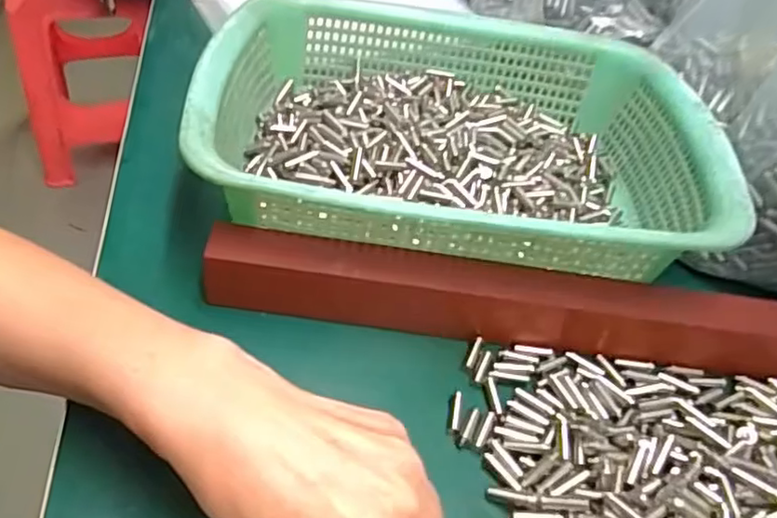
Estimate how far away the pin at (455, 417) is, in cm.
29.9
